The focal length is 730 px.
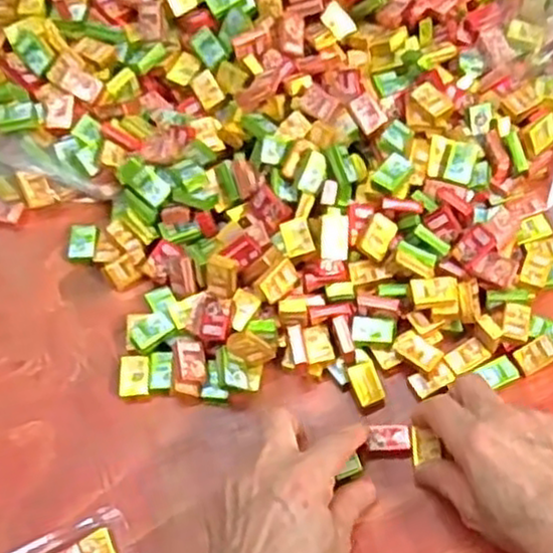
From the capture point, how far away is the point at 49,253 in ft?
1.67

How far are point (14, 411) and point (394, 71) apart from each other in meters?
0.34

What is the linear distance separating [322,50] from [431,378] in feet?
0.84

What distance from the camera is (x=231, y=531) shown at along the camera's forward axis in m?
0.34

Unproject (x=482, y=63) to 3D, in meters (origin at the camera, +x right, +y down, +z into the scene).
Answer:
(0.143, -0.143, 0.518)

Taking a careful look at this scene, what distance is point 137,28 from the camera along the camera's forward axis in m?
0.58

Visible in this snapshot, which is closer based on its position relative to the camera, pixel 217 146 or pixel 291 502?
pixel 291 502

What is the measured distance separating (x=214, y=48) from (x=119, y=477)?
0.991 feet

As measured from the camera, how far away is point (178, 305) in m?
0.46

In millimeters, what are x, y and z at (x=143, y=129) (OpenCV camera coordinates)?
(-85, -93, 523)

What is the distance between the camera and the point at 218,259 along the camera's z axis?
1.460ft

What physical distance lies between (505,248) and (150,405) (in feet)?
0.78

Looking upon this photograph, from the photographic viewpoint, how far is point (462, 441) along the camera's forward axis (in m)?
0.35

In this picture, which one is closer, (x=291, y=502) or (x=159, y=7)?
(x=291, y=502)

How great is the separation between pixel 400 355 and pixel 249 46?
0.813ft

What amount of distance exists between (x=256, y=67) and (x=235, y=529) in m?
0.32

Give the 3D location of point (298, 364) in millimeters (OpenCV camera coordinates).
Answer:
(13, 53, 431)

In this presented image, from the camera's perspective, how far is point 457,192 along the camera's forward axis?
46.5 cm

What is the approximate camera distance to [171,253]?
1.556 ft

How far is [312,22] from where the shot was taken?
55.1cm
